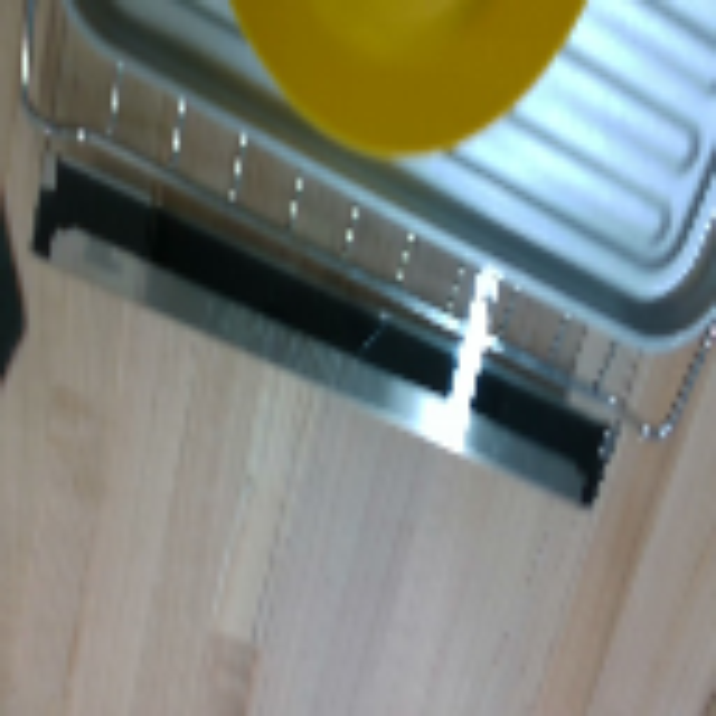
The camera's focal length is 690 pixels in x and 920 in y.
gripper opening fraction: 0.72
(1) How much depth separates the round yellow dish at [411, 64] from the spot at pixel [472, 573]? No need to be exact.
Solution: 6 inches
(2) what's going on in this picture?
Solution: a round yellow object sits on a ribbed metal tray with a wire rack around it, next to a long black and silver strip on a wooden surface.
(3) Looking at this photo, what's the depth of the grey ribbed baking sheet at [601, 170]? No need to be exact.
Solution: 10 inches
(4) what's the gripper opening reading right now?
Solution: it's at 0.72
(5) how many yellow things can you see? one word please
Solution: one
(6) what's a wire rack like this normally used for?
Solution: it's normally used to hold things up while they drain, dry or cool.
